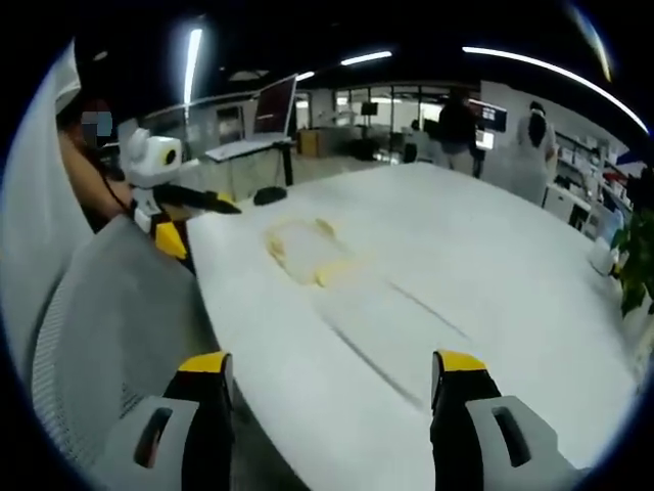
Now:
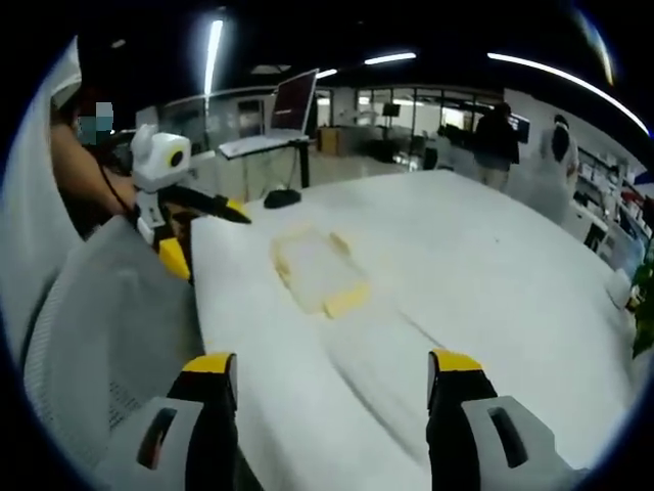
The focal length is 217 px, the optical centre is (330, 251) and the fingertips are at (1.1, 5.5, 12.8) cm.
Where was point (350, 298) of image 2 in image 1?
[339, 271]
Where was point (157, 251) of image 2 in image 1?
[154, 237]
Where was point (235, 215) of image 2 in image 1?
[226, 207]
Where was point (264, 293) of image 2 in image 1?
[259, 273]
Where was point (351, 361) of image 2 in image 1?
[346, 323]
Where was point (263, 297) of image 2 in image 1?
[260, 275]
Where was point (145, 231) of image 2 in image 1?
[142, 220]
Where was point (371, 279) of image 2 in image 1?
[358, 256]
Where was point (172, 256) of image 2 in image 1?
[168, 238]
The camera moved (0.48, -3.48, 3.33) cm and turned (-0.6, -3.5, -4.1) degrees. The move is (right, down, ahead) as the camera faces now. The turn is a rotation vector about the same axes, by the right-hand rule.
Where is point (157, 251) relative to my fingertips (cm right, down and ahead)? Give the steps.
Match in image 1: (154, 237)
Lens distortion: too large to triangulate
Depth ≈ 18.2 cm
Right of the camera ≈ -18.9 cm
Down from the camera ≈ 0.0 cm
From the fingertips = (right, down, depth) − fingertips = (-18.9, 0.0, 18.2) − (1.1, 5.5, 12.8) = (-20.0, -5.5, 5.4) cm
Between the fingers? no
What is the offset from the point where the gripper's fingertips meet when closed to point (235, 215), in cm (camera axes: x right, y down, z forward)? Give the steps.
Match in image 1: (226, 207)
Lens distortion: too large to triangulate
Depth ≈ 28.6 cm
Right of the camera ≈ -13.6 cm
Down from the camera ≈ -5.1 cm
From the fingertips = (right, down, depth) − fingertips = (-13.6, -5.1, 28.6) − (1.1, 5.5, 12.8) = (-14.7, -10.6, 15.8) cm
Between the fingers? no
